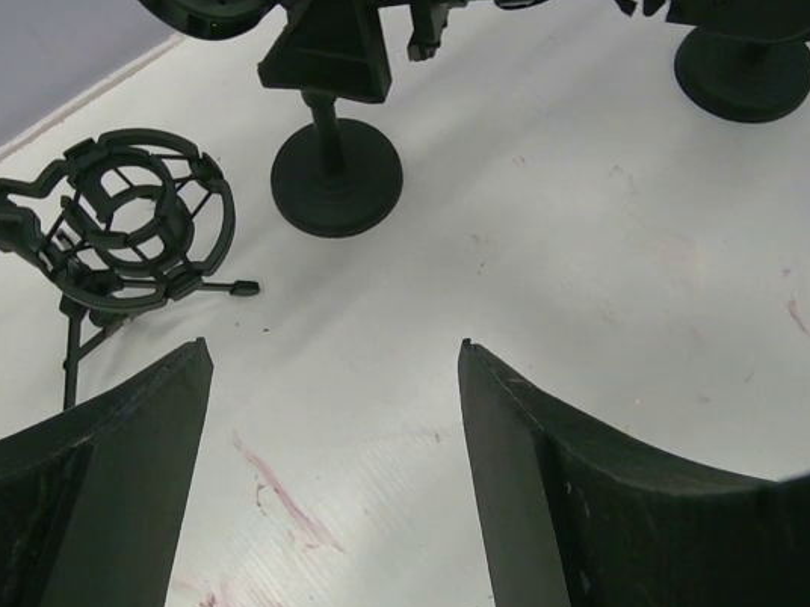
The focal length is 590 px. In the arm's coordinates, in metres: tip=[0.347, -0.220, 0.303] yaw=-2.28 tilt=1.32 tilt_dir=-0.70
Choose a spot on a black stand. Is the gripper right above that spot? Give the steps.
Black stand: pixel (336, 174)
Going straight down, the gripper lands at: (378, 487)
Error right in the picture ≈ -0.028 m
Error up in the picture ≈ 0.242 m
Picture right, in the arm's axes = (cos(yaw), sin(yaw)) = (cos(-2.28), sin(-2.28)) = (-0.651, -0.759)
Picture up, in the arm's axes = (-sin(yaw), cos(yaw)) = (0.759, -0.651)
Move = error right × picture right + error up × picture up = -0.028 × (-0.651, -0.759) + 0.242 × (0.759, -0.651) = (0.202, -0.136) m
Target = tip + move = (0.347, -0.220) + (0.202, -0.136) = (0.549, -0.356) m
Length of the move = √(0.202² + (-0.136)²) = 0.244 m
Lined up (within 0.02 m)? 0.244 ≥ 0.02, so no
